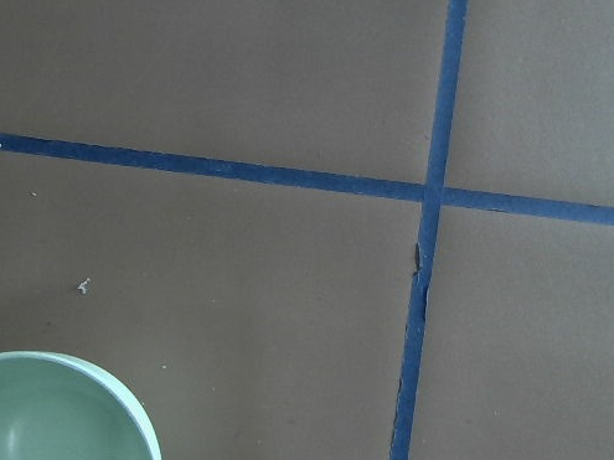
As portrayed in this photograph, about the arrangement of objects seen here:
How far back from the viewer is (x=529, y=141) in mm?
330

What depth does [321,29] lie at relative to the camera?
328mm

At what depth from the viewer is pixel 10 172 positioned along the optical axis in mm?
327

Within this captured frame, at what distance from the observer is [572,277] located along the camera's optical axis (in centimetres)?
33.2

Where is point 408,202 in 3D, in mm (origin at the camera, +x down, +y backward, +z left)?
(-16, -330, -58)

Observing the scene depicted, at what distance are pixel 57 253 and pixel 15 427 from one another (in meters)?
0.10

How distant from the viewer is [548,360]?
0.33 metres

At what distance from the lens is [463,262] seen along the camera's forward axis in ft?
1.09

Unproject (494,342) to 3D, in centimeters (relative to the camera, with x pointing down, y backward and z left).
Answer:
(6.4, -33.2, -10.6)

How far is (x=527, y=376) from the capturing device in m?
0.33

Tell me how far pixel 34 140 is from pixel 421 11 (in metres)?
0.23

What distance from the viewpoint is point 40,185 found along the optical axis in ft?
1.07

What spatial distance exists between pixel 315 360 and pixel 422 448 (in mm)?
79

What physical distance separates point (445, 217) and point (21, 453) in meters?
0.28

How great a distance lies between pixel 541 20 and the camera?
33.0 centimetres

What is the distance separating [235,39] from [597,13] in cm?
20.4

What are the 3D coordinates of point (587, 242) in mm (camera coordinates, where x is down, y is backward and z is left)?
(7, -332, -157)

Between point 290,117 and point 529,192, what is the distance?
14.1cm
